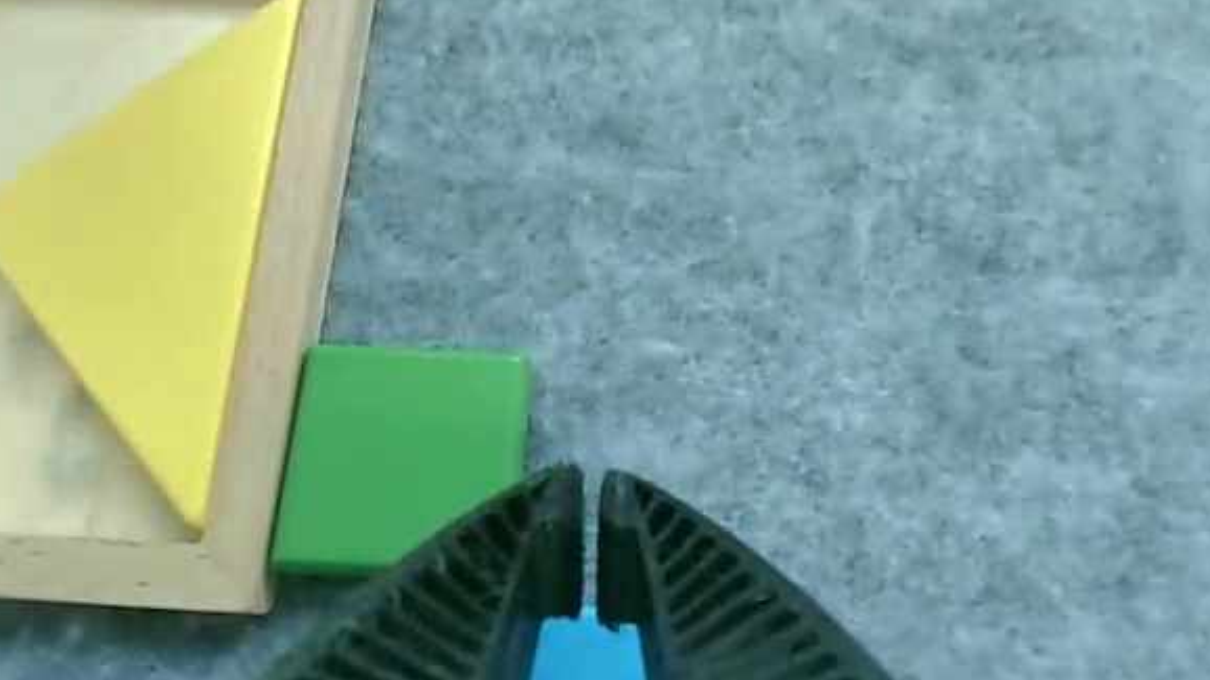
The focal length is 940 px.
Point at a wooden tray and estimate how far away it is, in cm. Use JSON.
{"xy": [340, 84], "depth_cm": 16.7}
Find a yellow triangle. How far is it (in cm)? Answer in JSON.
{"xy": [139, 254], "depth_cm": 15.3}
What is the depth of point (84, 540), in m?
0.143
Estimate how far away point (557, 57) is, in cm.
17.5
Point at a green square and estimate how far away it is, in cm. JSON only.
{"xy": [400, 448], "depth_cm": 14.5}
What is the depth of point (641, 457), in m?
0.153
